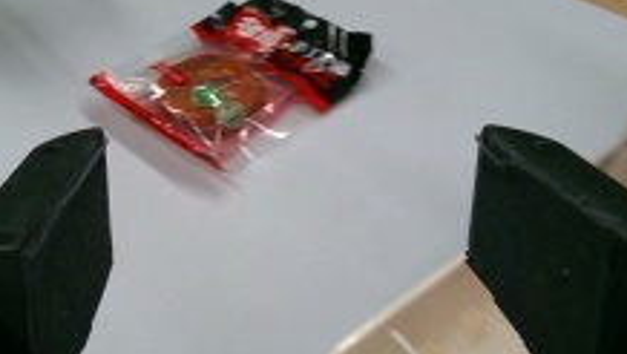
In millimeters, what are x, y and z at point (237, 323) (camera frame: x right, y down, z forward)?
(-34, 63, 274)

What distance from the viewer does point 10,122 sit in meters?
0.361

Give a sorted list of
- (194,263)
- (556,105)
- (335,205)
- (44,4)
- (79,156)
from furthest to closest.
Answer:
(44,4) → (556,105) → (335,205) → (194,263) → (79,156)

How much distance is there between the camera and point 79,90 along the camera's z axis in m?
0.386

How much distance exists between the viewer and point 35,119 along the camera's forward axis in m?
0.365

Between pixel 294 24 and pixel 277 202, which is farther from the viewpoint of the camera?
pixel 294 24

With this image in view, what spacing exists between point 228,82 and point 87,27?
0.151m

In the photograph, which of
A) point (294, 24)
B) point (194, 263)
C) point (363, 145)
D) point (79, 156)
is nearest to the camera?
point (79, 156)

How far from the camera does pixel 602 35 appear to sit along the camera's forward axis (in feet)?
1.454

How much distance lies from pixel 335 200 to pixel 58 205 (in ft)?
0.843

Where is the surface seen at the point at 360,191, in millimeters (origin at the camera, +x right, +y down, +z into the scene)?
(24, 7, 333)

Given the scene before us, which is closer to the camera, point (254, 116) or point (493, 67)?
point (254, 116)

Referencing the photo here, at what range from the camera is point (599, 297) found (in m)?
0.076

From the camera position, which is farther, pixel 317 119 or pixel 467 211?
pixel 317 119

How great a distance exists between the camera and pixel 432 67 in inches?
16.24

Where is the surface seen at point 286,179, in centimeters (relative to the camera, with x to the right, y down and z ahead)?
(-1.5, 0.1, 33.6)

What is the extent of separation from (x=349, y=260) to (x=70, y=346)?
0.227 meters

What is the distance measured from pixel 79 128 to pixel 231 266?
0.459 ft

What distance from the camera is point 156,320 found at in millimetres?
273

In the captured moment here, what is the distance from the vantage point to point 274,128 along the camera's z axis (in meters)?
0.363

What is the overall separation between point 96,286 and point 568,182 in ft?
0.217

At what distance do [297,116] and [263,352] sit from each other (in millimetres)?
153

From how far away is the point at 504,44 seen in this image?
43.4cm
